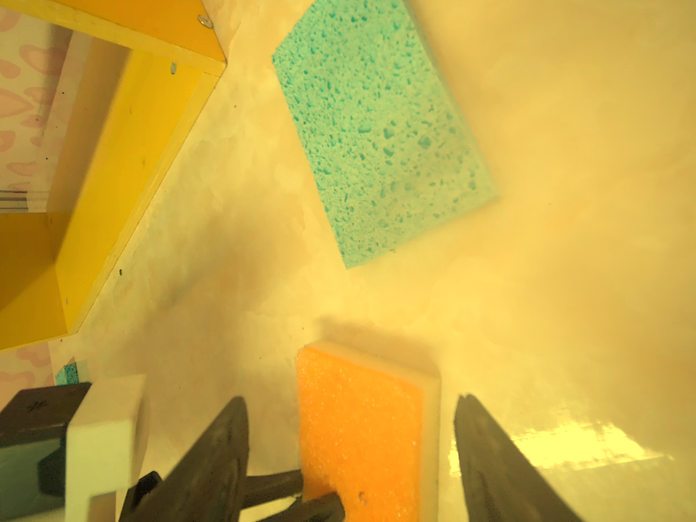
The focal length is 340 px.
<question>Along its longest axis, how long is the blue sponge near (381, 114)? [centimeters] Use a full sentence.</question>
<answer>The estimated length of the blue sponge near (381, 114) is 11.8 centimetres.</answer>
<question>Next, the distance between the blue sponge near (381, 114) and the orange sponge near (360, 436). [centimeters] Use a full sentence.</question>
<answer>The direct distance between the blue sponge near (381, 114) and the orange sponge near (360, 436) works out to 13.3 centimetres.</answer>
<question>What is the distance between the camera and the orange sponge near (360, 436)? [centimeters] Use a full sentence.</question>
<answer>Seen from the camera, the orange sponge near (360, 436) lies at a depth of 15.0 centimetres.</answer>
